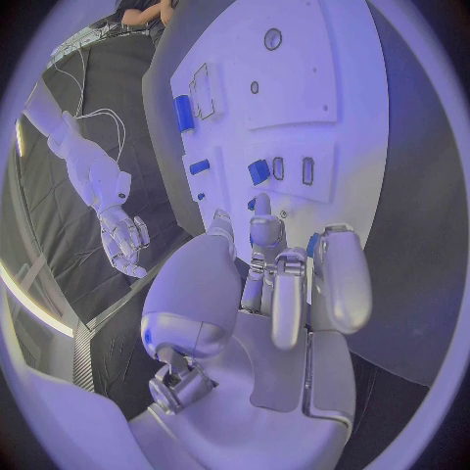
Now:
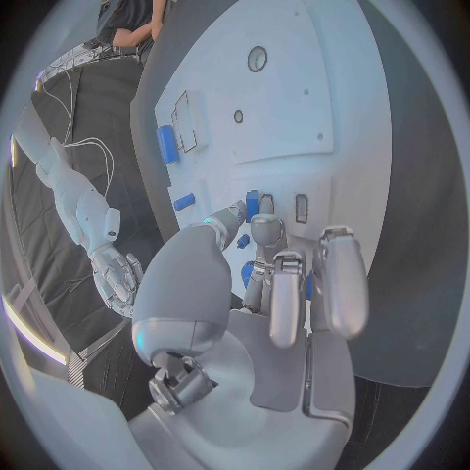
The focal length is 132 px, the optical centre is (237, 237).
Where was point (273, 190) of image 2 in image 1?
[283, 154]
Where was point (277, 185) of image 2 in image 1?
[287, 149]
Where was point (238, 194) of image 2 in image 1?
[251, 158]
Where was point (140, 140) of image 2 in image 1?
[153, 112]
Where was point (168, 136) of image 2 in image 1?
[185, 105]
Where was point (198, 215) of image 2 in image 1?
[211, 181]
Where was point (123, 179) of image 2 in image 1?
[134, 152]
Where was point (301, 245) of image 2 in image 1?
[306, 206]
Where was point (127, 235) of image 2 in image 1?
[137, 207]
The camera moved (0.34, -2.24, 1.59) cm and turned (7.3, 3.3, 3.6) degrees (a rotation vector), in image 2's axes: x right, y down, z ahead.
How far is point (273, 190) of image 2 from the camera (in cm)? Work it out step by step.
In image 1: (283, 154)
Lens distortion: too large to triangulate
Depth ~ 12.8 cm
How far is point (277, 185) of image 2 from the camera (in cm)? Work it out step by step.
In image 1: (287, 149)
Lens distortion: too large to triangulate
Depth ~ 12.3 cm
